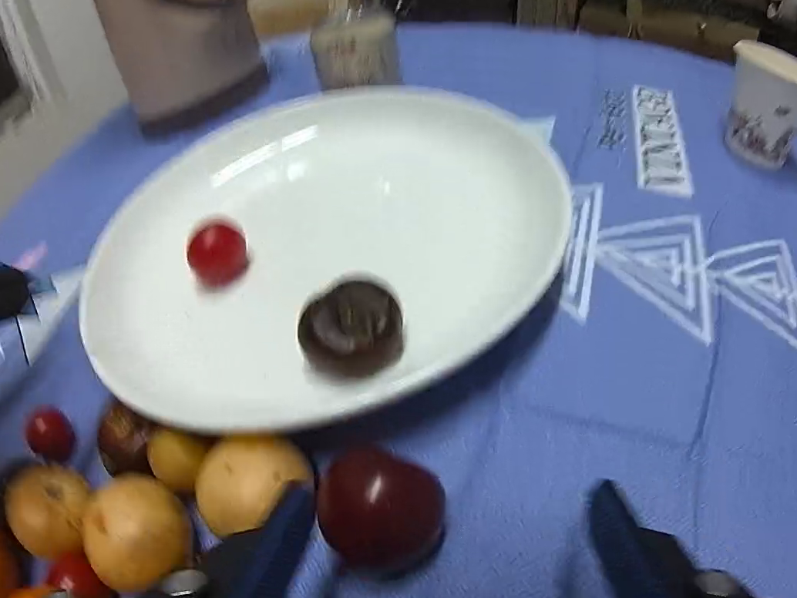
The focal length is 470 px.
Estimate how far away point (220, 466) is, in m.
0.144
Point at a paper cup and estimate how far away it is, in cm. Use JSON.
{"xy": [778, 89], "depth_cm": 21.8}
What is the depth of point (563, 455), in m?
0.169
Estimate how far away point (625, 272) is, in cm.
21.9
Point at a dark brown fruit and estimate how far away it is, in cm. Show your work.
Location: (349, 332)
Edges: (305, 353), (399, 307)
Span in pixels = √((399 - 305)² + (353 - 307)²) = 105 px
Actual span ≈ 4.0 cm
Depth = focal length · actual span / span in pixels = 470 · 4.0 / 105 = 17.9 cm
